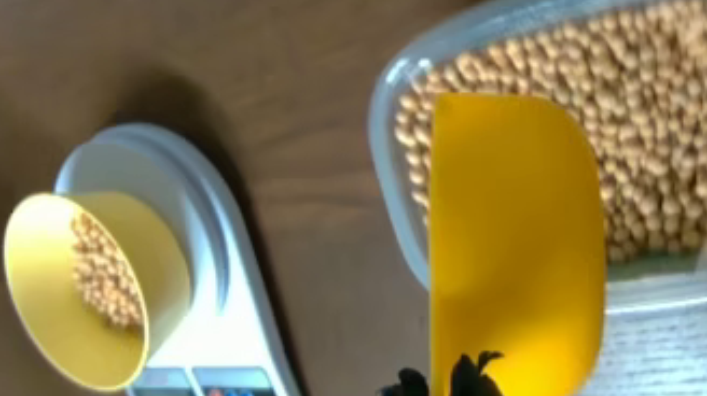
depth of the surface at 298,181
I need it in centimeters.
40.7

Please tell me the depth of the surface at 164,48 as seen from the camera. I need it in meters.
0.438

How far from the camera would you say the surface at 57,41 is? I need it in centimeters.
49.2

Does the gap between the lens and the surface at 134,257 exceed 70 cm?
no

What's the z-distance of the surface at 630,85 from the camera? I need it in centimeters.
24.7

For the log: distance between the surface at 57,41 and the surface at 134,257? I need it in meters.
0.197

